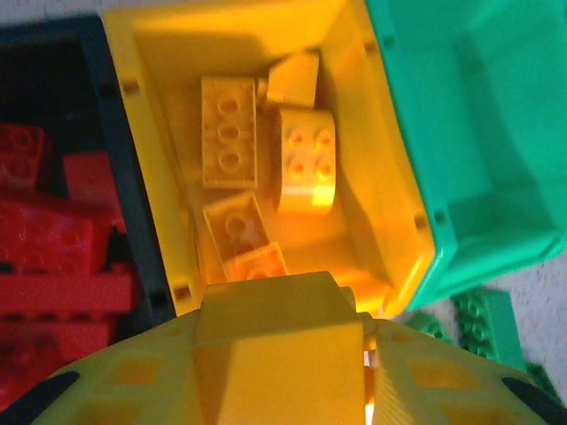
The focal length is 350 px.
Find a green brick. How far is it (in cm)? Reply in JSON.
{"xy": [485, 312], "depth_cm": 22.5}
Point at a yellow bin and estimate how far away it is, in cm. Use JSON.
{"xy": [373, 241], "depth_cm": 20.5}
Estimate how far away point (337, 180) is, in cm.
22.5
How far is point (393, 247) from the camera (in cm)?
18.4
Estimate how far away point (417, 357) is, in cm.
6.9
